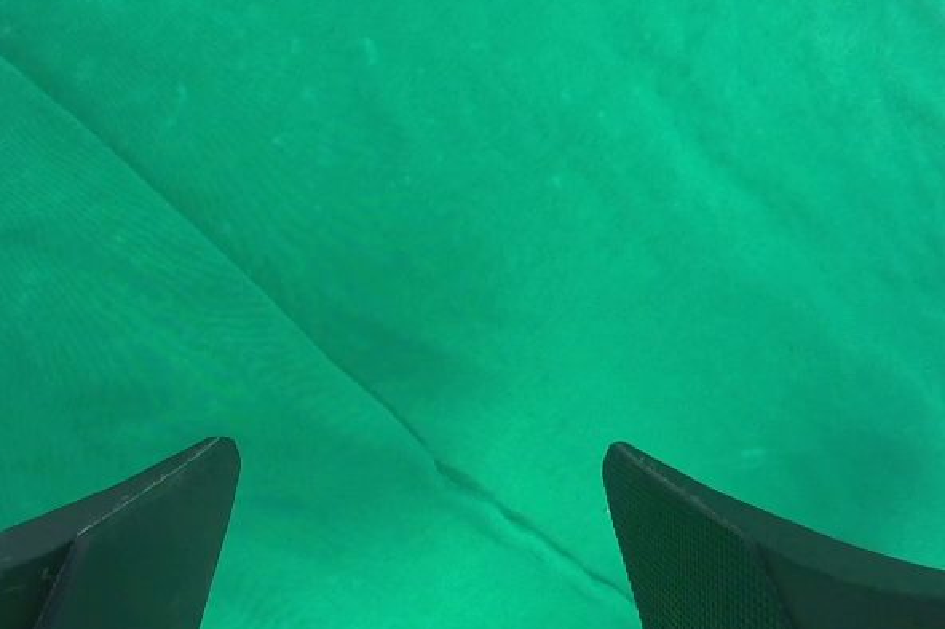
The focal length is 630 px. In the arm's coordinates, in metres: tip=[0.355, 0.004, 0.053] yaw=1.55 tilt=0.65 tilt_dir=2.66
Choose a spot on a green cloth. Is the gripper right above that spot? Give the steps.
Green cloth: pixel (428, 245)
Spot straight below the gripper: (377, 404)
Offset right in the image ≈ 0.015 m
Offset up in the image ≈ 0.045 m
Image right, in the arm's axes = (cos(yaw), sin(yaw)) = (cos(1.55), sin(1.55)) = (0.021, 1.000)
Image up, in the arm's axes = (-sin(yaw), cos(yaw)) = (-1.000, 0.021)
Move = offset right * image right + offset up * image up = 0.015 * (0.021, 1.000) + 0.045 * (-1.000, 0.021) = (-0.045, 0.016) m
Target = tip + move = (0.355, 0.004) + (-0.045, 0.016) = (0.310, 0.020) m
Length of the move = sqrt((-0.045)^2 + 0.016^2) = 0.048 m
Lined up (within 0.02 m)? 0.048 >= 0.02, so no
